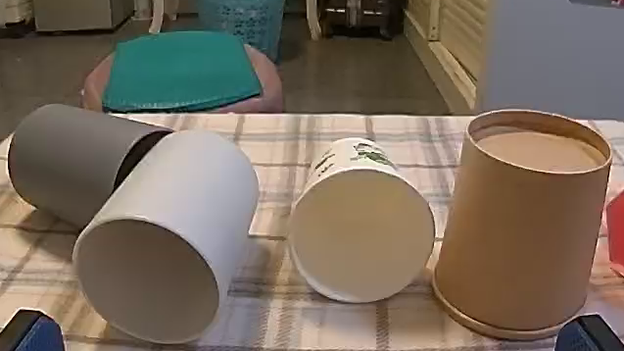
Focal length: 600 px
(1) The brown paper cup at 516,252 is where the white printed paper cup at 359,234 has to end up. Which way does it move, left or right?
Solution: right
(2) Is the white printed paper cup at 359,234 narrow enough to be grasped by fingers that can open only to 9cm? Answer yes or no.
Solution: Yes
